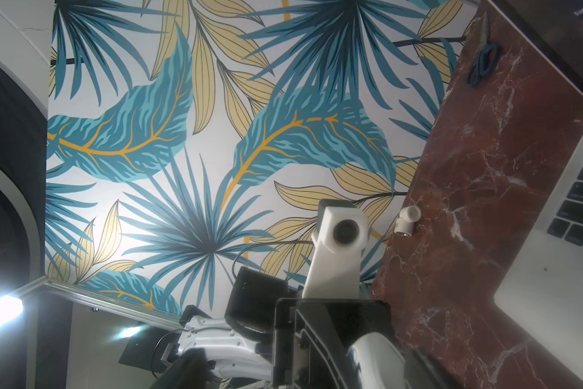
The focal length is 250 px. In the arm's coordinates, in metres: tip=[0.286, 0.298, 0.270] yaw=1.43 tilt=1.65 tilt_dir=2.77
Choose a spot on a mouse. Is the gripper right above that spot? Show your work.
Mouse: pixel (378, 383)
Where the gripper would land: right of the picture
Offset right in the picture ≈ -0.009 m
Offset up in the picture ≈ 0.011 m
Picture right, in the arm's axes = (cos(yaw), sin(yaw)) = (cos(1.43), sin(1.43)) = (0.140, 0.990)
Picture up, in the arm's axes = (-sin(yaw), cos(yaw)) = (-0.990, 0.140)
Move = offset right × picture right + offset up × picture up = -0.009 × (0.140, 0.990) + 0.011 × (-0.990, 0.140) = (-0.012, -0.007) m
Target = tip + move = (0.286, 0.298) + (-0.012, -0.007) = (0.274, 0.291) m
Distance to move = √((-0.012)² + (-0.007)²) = 0.014 m
Lined up (within 0.02 m)? 0.014 < 0.02, so yes
